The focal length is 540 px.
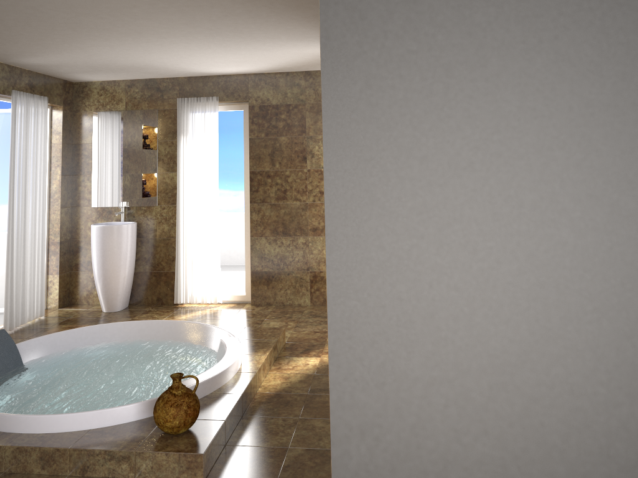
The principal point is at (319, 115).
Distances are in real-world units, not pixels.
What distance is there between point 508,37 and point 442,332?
1042mm

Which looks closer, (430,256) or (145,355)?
(430,256)

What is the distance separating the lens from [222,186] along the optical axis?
20.6 meters

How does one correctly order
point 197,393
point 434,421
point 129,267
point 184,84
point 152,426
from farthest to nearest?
point 184,84
point 129,267
point 197,393
point 152,426
point 434,421

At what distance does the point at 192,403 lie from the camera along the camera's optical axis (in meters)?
2.69

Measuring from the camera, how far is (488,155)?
73.3 inches

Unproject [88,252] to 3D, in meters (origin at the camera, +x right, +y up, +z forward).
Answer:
(-2.57, -1.53, 6.00)

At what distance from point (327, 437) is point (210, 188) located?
11.0ft

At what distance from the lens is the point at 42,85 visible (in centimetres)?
565

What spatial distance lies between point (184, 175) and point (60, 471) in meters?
3.51

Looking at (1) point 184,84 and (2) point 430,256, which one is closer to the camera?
(2) point 430,256

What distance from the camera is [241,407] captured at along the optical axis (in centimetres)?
312

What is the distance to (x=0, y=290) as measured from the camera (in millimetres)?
5774

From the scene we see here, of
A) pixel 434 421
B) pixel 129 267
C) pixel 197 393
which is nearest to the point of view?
pixel 434 421

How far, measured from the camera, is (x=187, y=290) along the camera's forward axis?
5.79 meters

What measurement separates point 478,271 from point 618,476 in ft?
2.47

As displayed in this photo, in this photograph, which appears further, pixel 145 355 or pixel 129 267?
pixel 129 267

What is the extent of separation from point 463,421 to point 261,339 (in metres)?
2.64

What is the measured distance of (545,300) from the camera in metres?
1.79

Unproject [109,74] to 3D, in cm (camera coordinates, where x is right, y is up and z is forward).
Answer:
(-226, 44, 580)

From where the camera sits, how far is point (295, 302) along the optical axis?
5.66m

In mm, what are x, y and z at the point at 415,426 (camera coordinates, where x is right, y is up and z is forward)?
(323, -1046, 1807)

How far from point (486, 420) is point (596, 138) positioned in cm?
101
